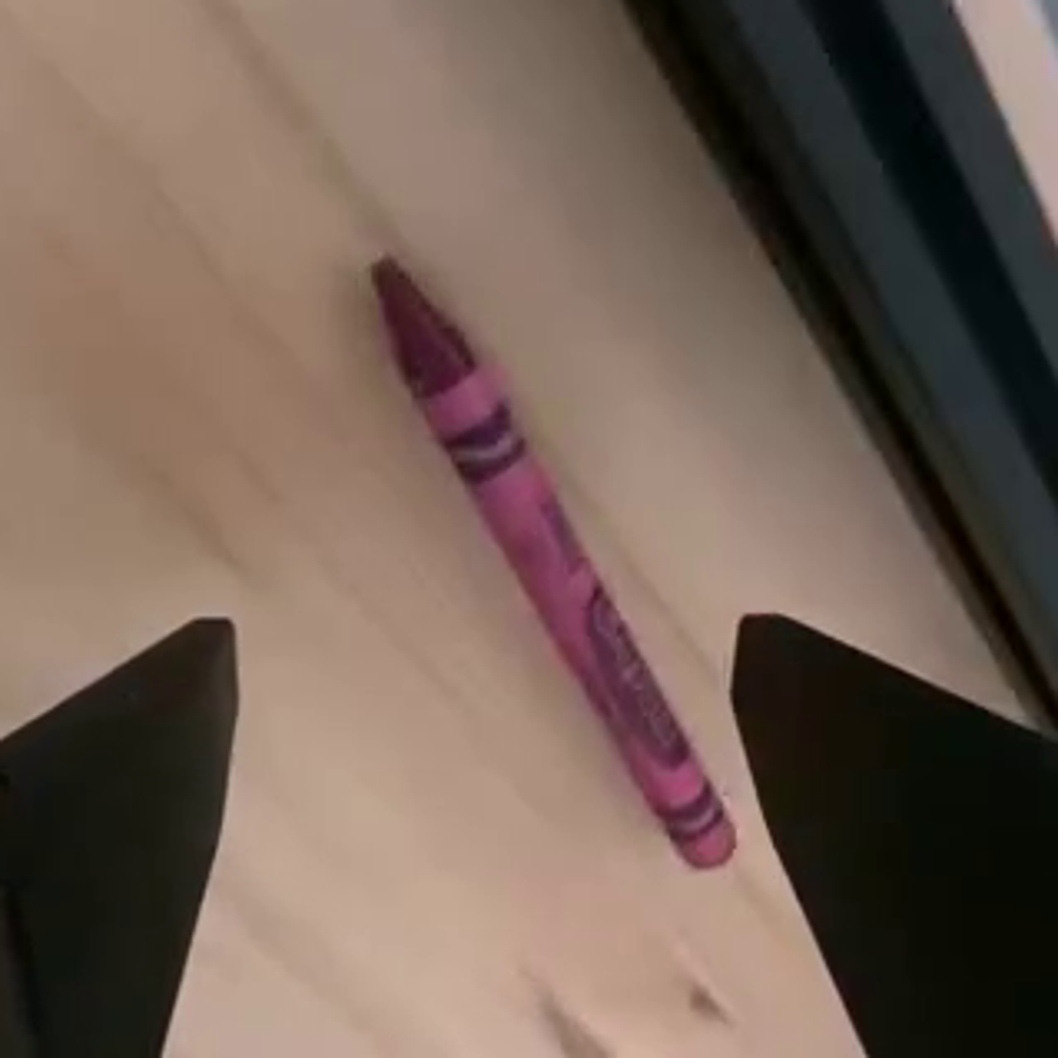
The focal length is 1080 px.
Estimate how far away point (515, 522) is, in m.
0.111
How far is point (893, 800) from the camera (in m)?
0.080
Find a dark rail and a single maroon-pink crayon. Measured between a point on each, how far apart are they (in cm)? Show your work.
Dark rail: pixel (840, 300), depth ≈ 12.2 cm
Single maroon-pink crayon: pixel (545, 545), depth ≈ 11.2 cm
Offset across the image ≈ 4.4 cm
Depth offset = 12.2 − 11.2 = 1.0 cm
Straight-line distance = √(offset across the image² + depth offset²) = √(4.4² + 1.0²) = 4.5 cm
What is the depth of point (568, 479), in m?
0.132
